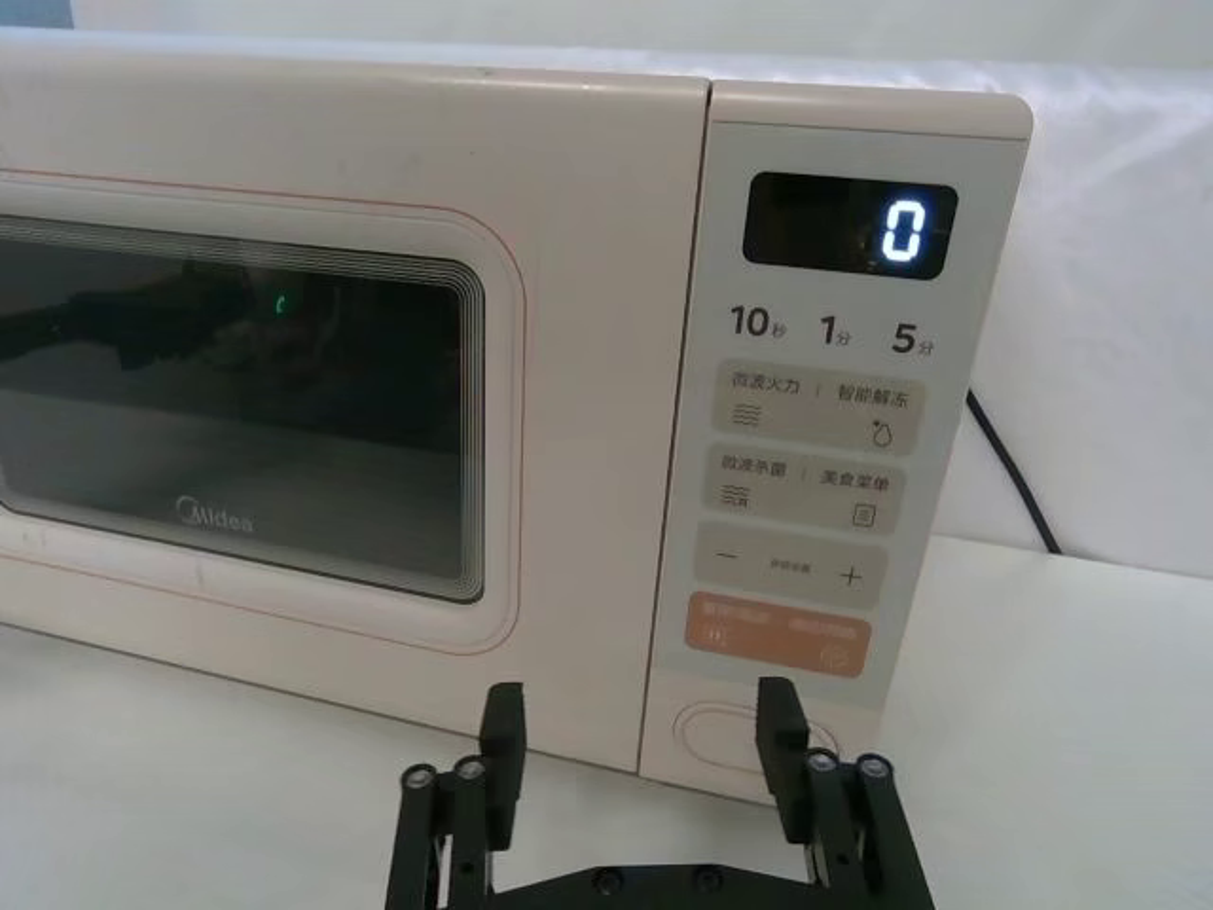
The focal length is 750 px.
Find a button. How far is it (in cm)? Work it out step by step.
Pixel: (836, 408)
Edge pixels: (717, 393), (919, 420)
Apparent span = sqrt((919 - 717)**2 + (420 - 393)**2) = 204 px
Actual span ~ 5.8 cm
Distance = focal length * actual span / apparent span = 750 * 5.8 / 204 = 21.3 cm
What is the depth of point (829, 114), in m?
0.189
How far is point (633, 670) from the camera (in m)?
0.266
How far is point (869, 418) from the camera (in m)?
0.215
